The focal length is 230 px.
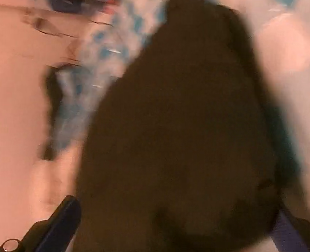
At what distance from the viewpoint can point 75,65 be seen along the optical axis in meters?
0.881

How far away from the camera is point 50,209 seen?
58.0 centimetres

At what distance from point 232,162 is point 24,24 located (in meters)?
1.432

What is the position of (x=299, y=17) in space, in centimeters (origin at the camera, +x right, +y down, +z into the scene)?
(9.4, -7.4, 11.5)

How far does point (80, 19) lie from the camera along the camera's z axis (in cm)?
112.5

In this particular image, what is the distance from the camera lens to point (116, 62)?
2.469 feet

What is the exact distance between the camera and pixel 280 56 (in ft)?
0.421

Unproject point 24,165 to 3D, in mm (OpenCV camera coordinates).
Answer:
(-643, 183, 958)

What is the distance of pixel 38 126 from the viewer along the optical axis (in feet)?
3.590

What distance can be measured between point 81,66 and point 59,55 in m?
0.600

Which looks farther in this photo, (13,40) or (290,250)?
(13,40)

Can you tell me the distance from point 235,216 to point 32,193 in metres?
0.796

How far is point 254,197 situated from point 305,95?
0.210 ft

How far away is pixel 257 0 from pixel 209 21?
0.158 ft

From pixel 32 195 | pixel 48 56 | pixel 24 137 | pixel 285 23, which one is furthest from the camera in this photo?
pixel 48 56

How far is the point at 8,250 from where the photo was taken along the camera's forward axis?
6.3cm

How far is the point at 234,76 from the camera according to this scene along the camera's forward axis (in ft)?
0.461

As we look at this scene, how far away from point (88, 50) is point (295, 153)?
2.762 feet

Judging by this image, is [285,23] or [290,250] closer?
[290,250]

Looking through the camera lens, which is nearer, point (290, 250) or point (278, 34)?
point (290, 250)

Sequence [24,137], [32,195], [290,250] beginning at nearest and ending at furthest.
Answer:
[290,250]
[32,195]
[24,137]

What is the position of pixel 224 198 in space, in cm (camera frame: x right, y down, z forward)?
(3.7, 3.9, 11.2)

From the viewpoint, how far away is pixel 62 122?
0.813 m
